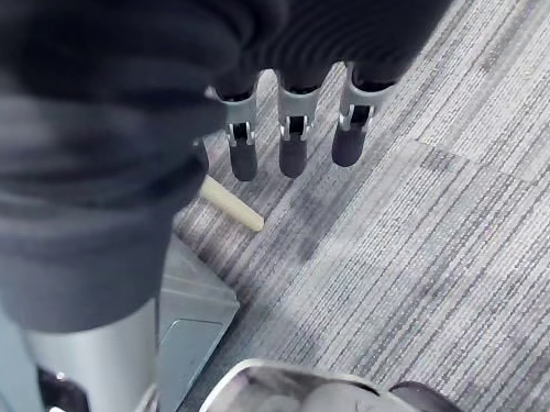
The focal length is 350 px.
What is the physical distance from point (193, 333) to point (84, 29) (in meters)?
0.37

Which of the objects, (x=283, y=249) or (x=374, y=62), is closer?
(x=374, y=62)

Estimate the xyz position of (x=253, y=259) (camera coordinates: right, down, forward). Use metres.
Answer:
(-0.029, 0.073, 0.464)

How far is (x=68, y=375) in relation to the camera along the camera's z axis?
0.06 meters

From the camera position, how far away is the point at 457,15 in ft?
1.54

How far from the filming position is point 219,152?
0.56 m

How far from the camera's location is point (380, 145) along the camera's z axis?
0.45 m

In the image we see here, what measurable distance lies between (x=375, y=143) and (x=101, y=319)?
1.427 feet

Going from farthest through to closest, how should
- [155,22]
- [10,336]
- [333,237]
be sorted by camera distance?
[333,237]
[10,336]
[155,22]

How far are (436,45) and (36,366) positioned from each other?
524 millimetres

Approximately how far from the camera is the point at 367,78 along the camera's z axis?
0.12m

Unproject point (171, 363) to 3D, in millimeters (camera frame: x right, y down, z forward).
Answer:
(-114, 173, 363)

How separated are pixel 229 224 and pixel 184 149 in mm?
445

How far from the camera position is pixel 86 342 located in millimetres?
60

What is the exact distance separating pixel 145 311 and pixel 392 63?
8.7 cm

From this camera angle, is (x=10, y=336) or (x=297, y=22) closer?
(x=297, y=22)

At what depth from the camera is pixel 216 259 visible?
1.605ft

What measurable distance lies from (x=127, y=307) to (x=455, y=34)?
0.52 meters

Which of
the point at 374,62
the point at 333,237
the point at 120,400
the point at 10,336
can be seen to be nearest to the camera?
the point at 120,400

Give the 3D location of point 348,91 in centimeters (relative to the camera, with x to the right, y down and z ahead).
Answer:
(2.7, -4.3, 13.7)

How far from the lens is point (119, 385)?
67mm

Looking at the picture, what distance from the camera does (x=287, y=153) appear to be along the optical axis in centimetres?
18.5

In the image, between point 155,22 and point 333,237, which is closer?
point 155,22
